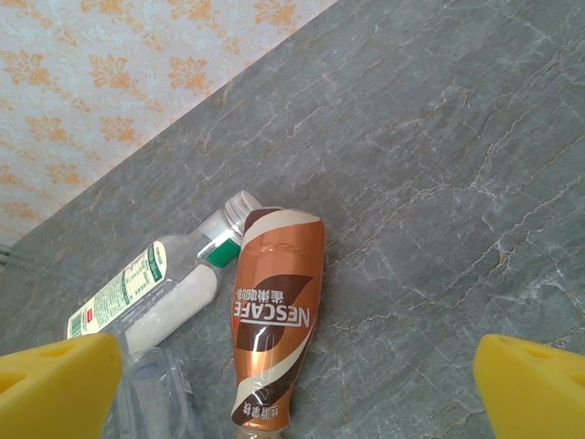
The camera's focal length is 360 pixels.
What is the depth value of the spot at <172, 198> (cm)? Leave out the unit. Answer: 42.9
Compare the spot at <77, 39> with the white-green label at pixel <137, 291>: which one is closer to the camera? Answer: white-green label at pixel <137, 291>
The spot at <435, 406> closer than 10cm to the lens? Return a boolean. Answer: False
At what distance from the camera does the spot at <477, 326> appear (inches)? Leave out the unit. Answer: 7.8
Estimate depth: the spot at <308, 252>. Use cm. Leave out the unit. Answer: 23.1
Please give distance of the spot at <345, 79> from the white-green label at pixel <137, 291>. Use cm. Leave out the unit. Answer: 26.6
